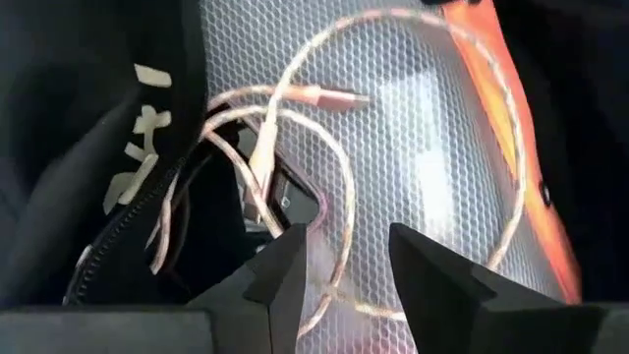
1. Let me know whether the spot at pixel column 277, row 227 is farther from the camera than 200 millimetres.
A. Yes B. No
B
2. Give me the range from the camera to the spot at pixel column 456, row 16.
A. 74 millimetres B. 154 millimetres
B
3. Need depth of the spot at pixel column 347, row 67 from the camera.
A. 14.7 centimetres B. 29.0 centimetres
A
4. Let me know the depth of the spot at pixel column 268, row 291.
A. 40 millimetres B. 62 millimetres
B
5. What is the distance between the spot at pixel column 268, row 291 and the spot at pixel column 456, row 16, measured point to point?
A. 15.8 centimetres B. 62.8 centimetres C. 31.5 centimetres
A
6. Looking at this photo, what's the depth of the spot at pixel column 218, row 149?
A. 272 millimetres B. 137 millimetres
B
